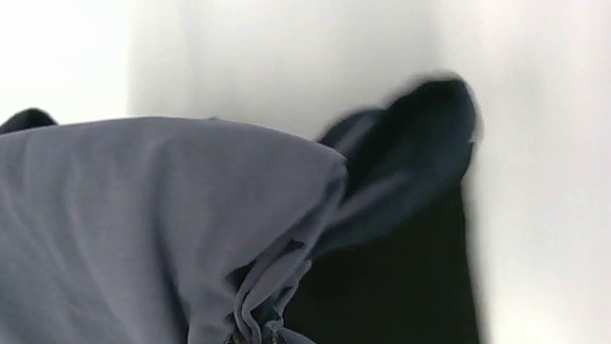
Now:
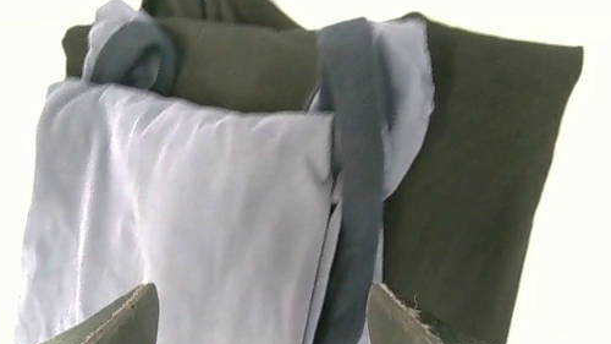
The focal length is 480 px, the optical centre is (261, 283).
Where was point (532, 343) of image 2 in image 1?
[506, 307]
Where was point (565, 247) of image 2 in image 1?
[511, 231]
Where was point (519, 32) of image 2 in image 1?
[434, 76]
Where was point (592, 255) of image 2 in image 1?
[531, 232]
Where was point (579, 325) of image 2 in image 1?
[536, 286]
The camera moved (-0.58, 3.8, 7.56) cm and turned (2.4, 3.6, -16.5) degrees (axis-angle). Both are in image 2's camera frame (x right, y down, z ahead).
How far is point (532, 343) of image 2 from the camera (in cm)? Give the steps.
Same point in image 1: (506, 307)
Lens distortion: small
Without the rotation = (506, 307) rotated by (-2.4, -3.6, 16.5) degrees = (452, 389)
Shift in x = 452 - 532 = -80 px
Pixels from centre = 452 - 261 = 191 px
Depth = (focal length * move right - pixels from centre * move ahead) / shift = (480 * (-0.58) - 191 * 7.56) / (-80) = (-278.4 - 1443.96) / (-80) = -1722.36 / (-80) = 21.5 cm
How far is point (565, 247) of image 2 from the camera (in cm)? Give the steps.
Same point in image 1: (511, 231)
Lens distortion: small
Without the rotation = (511, 231) rotated by (-2.4, -3.6, 16.5) degrees = (476, 319)
Shift in x = 476 - 565 = -89 px
Pixels from centre = 476 - 261 = 215 px
Depth = (focal length * move right - pixels from centre * move ahead) / shift = (480 * (-0.58) - 215 * 7.56) / (-89) = (-278.4 - 1625.4) / (-89) = -1903.8 / (-89) = 21.4 cm
